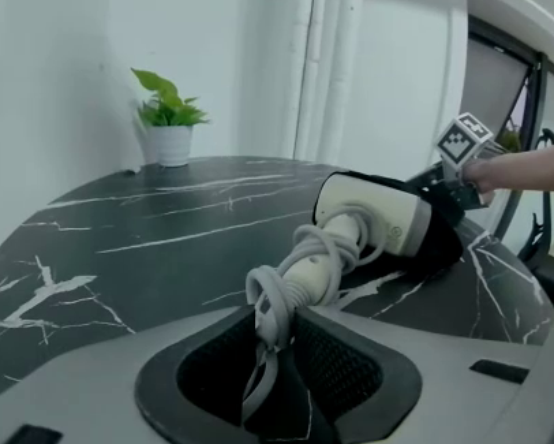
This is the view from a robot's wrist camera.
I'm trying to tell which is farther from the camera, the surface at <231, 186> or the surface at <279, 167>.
the surface at <279, 167>
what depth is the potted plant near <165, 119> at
15.6 in
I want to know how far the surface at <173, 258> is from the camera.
7.2 in
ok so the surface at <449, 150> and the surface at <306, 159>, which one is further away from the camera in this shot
the surface at <306, 159>
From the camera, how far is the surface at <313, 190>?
15.7 in
